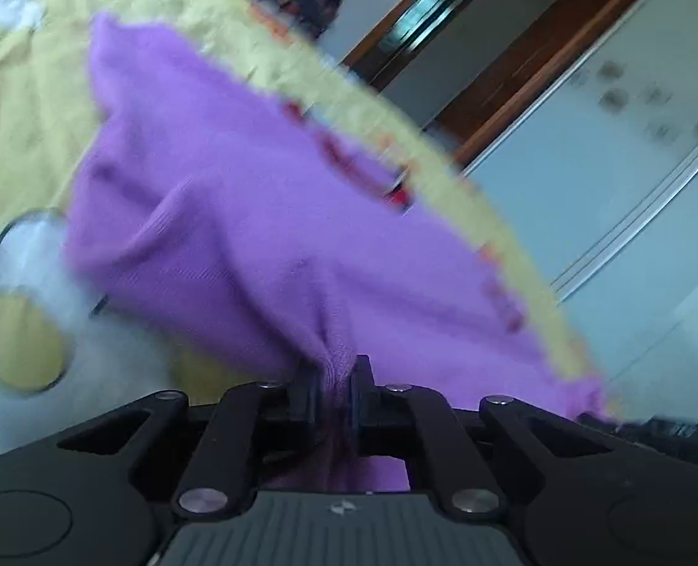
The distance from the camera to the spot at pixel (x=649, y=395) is 85 cm.
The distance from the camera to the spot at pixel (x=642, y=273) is 99 cm.
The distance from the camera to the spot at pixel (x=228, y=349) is 15 cm.
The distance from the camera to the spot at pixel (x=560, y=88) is 155 cm.
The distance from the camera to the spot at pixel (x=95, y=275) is 13 cm.
